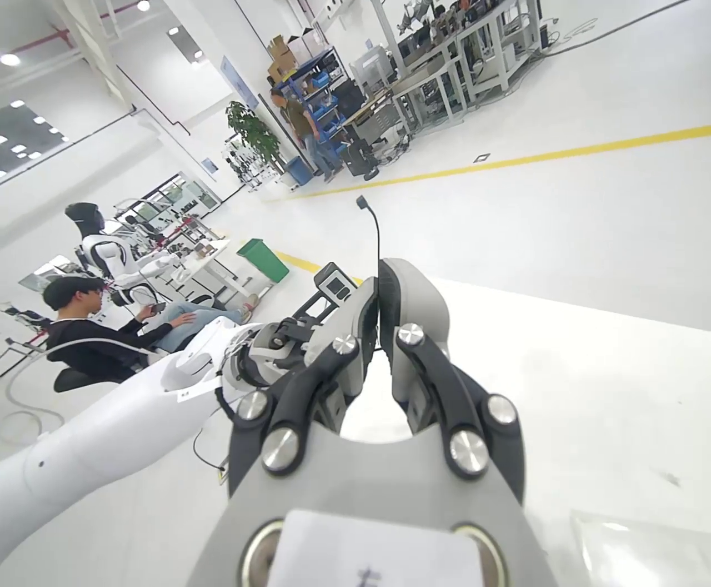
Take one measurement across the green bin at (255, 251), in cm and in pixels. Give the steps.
Real size ≈ 49.6 cm
Edges: (246, 243), (282, 279)
Size in pixels = √((282 − 246)² + (279 − 243)²) = 51 px
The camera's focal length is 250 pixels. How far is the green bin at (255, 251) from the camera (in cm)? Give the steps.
Distance = focal length × real size ÷ size in pixels = 250 × 49.6 ÷ 51 = 243.1 cm
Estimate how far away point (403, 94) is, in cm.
352.5
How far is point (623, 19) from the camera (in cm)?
267.5
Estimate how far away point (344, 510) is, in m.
0.049
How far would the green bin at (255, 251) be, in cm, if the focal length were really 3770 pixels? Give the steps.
Distance = focal length × real size ÷ size in pixels = 3770 × 49.6 ÷ 51 = 3666.5 cm
